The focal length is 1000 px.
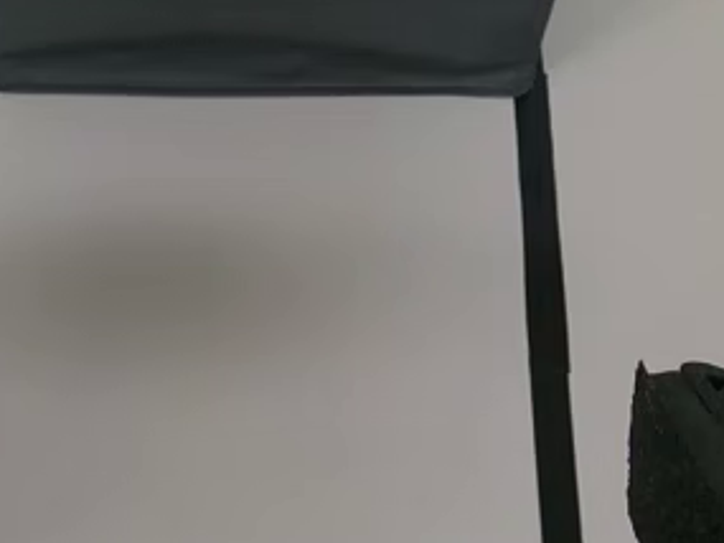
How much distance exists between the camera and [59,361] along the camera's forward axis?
46.3 centimetres

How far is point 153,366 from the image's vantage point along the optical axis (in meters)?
0.464

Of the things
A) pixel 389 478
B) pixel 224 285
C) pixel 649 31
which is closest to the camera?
pixel 389 478

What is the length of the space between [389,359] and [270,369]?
0.056 m

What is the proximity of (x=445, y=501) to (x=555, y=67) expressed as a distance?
0.256 m

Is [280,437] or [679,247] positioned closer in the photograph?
[280,437]

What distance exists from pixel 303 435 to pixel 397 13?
208 millimetres

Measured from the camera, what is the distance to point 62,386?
1.502 feet

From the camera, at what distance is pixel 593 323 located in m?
0.484

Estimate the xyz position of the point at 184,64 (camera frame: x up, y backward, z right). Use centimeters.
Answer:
(10.6, -52.1, -9.1)

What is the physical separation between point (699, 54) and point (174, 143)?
29.7 cm

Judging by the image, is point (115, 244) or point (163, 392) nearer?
point (163, 392)

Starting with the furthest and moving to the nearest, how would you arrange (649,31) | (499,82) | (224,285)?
(649,31) → (499,82) → (224,285)

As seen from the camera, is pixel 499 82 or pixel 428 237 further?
pixel 499 82

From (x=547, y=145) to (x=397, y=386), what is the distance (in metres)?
0.161

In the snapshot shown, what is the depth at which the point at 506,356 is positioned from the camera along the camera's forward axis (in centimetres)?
47.4

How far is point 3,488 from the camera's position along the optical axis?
43.4cm

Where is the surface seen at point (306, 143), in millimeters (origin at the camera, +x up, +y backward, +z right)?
(66, -527, -29)

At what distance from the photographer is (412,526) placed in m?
0.433

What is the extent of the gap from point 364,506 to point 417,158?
18.7 cm

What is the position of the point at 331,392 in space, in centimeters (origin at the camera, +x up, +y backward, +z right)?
(-5.6, -46.1, -1.4)

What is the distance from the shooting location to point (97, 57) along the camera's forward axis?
517mm

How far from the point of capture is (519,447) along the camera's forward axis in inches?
17.80
